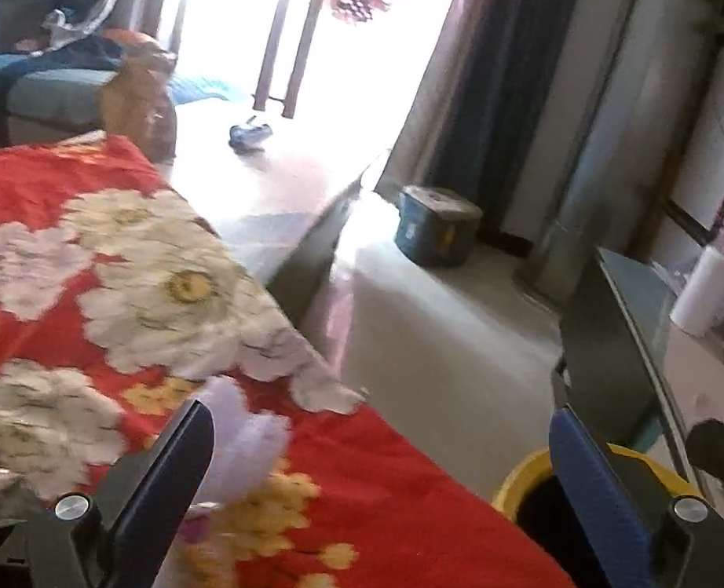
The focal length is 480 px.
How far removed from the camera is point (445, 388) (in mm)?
1277

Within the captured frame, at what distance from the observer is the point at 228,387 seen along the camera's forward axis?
23.0 centimetres

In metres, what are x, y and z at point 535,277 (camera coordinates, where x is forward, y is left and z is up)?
(1.868, -0.702, 0.065)

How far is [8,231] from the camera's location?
36.3 cm

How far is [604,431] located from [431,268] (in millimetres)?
1103

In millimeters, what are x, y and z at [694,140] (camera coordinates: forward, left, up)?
(1480, -1285, 590)

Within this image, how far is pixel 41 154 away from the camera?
1.714 feet

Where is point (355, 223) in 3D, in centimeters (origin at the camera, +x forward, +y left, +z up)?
(207.3, 3.0, 30.5)

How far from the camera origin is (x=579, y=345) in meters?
1.17

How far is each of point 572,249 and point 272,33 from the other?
176.8 centimetres

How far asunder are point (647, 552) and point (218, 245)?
41.1cm

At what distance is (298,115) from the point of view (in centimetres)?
247.5

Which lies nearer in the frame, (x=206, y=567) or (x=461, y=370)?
(x=206, y=567)

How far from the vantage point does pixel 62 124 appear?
1465mm

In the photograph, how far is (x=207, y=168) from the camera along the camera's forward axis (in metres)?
1.05

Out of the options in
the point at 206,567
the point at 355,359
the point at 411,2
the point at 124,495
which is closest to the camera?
the point at 124,495

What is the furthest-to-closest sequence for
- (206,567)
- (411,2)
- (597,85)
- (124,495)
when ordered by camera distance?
(411,2)
(597,85)
(206,567)
(124,495)

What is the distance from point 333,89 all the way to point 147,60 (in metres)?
1.90

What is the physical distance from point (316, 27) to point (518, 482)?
2.41 metres

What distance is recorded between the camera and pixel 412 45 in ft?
8.28

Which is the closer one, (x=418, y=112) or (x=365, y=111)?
(x=418, y=112)

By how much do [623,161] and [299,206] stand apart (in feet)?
4.16

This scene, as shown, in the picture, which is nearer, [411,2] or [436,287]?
[436,287]
